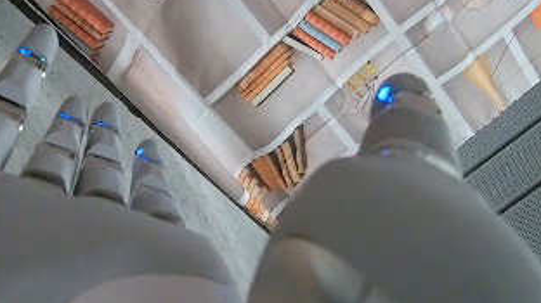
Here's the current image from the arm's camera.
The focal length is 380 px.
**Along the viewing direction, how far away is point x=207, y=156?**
81 cm.

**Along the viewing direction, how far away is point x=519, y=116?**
175 cm.

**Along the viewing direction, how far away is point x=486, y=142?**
176 cm.

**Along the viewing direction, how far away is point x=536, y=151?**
164 cm.

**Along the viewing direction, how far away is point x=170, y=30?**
70 cm.

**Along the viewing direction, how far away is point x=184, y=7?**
68 cm.

